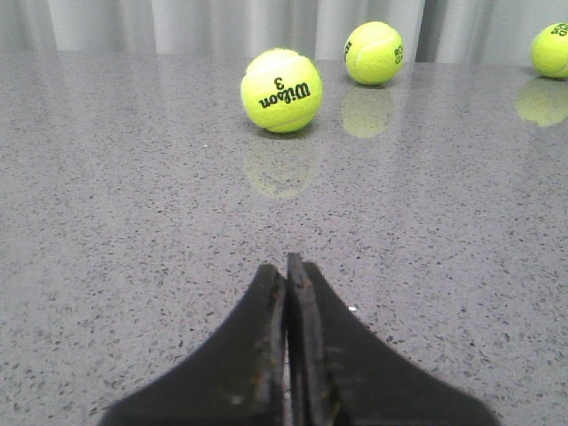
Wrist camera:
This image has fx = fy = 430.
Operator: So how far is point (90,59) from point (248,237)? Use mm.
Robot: 484 mm
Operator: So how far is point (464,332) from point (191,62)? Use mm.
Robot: 519 mm
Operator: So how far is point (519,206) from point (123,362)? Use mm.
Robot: 243 mm
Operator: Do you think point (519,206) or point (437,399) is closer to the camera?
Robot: point (437,399)
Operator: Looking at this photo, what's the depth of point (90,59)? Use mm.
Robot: 603 mm
